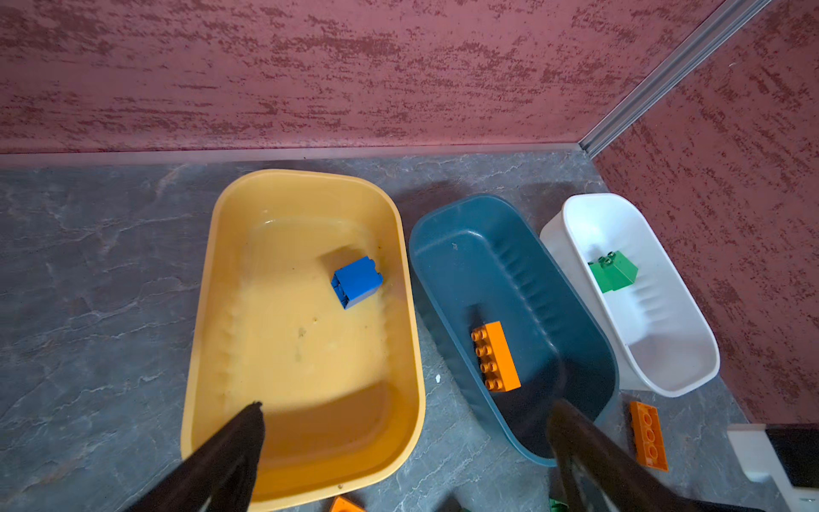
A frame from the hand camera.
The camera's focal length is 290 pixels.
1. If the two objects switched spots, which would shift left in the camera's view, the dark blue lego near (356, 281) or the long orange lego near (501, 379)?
the long orange lego
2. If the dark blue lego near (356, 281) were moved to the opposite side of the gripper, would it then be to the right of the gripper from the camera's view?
yes
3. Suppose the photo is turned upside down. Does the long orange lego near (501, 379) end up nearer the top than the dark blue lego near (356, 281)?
yes
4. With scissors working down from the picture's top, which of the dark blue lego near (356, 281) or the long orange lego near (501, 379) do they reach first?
the dark blue lego
